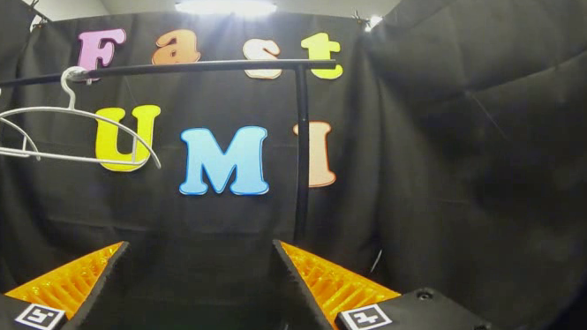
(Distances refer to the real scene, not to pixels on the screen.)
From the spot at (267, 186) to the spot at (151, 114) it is 57.1cm.
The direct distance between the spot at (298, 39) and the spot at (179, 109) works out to 65.7cm.
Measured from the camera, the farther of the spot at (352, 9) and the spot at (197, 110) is the spot at (352, 9).
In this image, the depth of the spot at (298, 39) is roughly 118.8cm.
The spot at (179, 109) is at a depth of 104.3cm.
